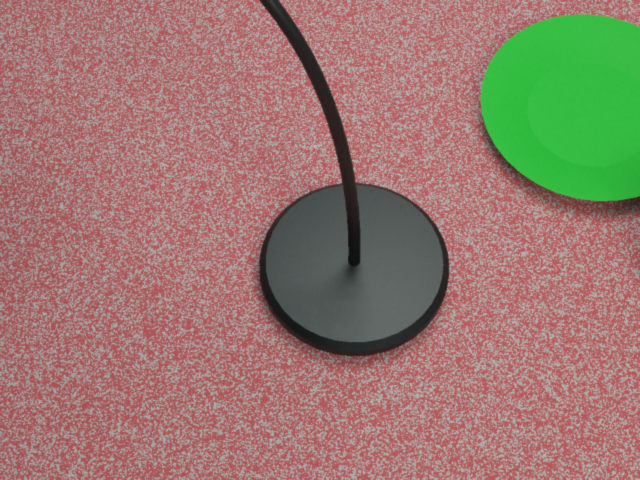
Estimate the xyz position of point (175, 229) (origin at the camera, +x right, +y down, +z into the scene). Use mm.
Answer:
(-108, -8, 1025)

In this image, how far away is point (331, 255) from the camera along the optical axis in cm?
99.4

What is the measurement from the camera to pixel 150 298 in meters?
1.00

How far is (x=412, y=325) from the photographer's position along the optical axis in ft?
3.18

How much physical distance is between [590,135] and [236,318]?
311 mm

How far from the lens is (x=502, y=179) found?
1.05 meters

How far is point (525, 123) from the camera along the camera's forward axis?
1064mm

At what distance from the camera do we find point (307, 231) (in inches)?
39.52

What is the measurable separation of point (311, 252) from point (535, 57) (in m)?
0.25

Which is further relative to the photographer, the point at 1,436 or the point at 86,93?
the point at 86,93

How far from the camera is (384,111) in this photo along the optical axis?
1.08m

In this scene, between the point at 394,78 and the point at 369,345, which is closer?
the point at 369,345

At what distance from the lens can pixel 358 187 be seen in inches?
40.23

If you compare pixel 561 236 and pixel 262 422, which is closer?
pixel 262 422

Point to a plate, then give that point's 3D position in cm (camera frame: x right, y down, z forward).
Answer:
(569, 105), at (19.5, -10.5, 107.5)

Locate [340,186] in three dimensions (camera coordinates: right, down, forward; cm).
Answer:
(1.5, -4.0, 102.2)

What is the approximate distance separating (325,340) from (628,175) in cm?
26.8

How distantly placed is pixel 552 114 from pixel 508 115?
37 mm
